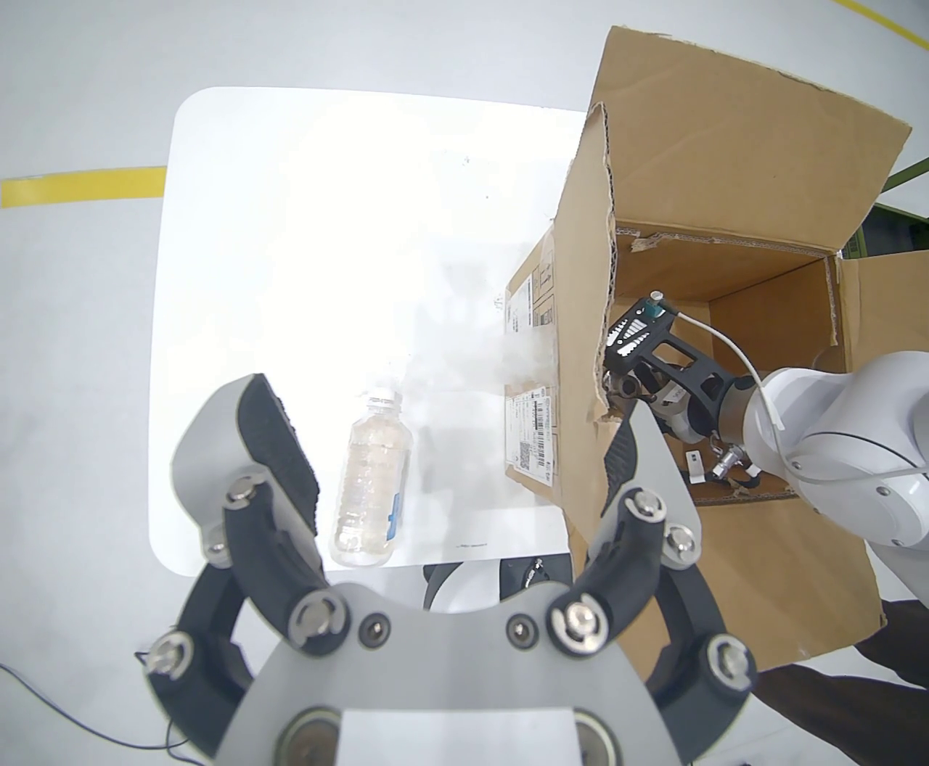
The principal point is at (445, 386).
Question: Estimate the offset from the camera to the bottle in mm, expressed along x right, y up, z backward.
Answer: -84, -119, -346

